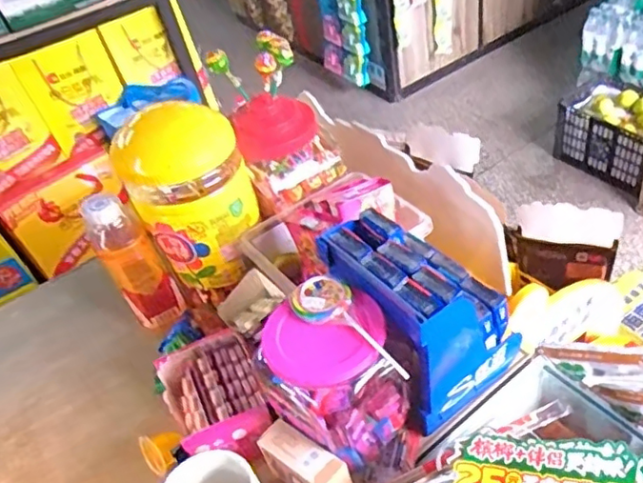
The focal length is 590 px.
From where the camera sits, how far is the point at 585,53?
2.439 meters

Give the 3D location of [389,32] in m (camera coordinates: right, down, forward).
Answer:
(0.321, -0.922, 2.765)

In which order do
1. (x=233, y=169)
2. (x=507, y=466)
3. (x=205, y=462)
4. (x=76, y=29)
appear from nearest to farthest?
(x=507, y=466) < (x=205, y=462) < (x=233, y=169) < (x=76, y=29)

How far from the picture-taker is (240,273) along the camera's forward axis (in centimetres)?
80.6

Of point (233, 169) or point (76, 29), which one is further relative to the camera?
point (76, 29)

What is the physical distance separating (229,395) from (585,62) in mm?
2350

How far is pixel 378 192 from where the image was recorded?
0.759 meters

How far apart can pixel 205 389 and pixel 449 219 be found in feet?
1.368

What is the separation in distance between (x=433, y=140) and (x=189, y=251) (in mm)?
540

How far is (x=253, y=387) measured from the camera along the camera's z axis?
671 millimetres

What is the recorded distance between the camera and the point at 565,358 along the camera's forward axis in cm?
67.4

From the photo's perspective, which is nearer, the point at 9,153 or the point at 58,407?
the point at 58,407

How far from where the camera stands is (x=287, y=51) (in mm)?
753

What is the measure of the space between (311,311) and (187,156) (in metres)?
0.262

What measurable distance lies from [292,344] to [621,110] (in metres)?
2.103

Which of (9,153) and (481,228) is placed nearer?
(481,228)

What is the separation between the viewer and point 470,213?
0.856 meters

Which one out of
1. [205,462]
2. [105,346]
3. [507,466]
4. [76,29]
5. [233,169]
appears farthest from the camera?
[76,29]

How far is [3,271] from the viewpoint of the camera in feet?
6.064

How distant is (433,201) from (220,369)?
1.233 ft

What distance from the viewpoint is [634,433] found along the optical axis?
0.601 m

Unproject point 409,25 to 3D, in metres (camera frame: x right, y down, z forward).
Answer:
(0.411, -0.959, 2.761)

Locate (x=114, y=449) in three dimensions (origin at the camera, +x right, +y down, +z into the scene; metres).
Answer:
(-0.230, 0.238, 0.688)
